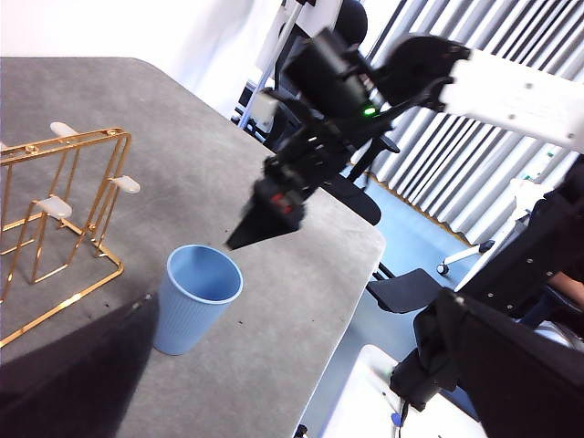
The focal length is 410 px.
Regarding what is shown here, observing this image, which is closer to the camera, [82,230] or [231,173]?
[82,230]

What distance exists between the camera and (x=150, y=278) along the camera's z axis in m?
0.536

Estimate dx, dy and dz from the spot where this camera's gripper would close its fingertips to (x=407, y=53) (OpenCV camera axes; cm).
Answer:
(9.5, -17.3, 23.3)

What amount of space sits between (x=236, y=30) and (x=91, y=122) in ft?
2.600

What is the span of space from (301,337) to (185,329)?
0.665ft

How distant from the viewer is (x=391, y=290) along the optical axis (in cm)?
142.1

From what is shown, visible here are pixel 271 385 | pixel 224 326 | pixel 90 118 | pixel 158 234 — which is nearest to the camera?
pixel 271 385

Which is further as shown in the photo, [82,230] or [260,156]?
[260,156]

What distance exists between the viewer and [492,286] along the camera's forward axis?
1.608 feet

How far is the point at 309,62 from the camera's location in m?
0.362

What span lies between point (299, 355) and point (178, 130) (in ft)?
1.785

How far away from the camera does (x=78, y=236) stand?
53.4cm

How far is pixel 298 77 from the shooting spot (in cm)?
37.0

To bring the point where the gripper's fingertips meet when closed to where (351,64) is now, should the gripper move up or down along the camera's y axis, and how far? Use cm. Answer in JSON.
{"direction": "up", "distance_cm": 16.4}

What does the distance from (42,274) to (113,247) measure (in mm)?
94

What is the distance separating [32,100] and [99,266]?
375 millimetres

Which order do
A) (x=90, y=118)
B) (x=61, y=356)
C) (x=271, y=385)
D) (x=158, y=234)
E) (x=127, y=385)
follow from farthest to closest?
(x=90, y=118) → (x=158, y=234) → (x=271, y=385) → (x=127, y=385) → (x=61, y=356)

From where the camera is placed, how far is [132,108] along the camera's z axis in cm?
84.7

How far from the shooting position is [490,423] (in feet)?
0.345

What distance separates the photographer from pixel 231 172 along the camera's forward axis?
0.846 meters

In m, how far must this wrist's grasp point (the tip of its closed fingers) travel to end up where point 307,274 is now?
0.582

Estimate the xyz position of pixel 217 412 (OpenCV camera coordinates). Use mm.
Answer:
(-86, 206, 443)

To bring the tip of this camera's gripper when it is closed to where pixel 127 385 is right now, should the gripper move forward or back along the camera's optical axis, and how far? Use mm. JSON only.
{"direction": "back", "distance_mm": 21}

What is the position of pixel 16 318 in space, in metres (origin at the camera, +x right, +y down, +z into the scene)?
(-0.282, 0.099, 0.415)

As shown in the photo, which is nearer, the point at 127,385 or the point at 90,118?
the point at 127,385

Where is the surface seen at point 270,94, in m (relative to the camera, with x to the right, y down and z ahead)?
(-0.027, -0.119, 0.393)

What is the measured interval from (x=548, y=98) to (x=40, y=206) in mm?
447
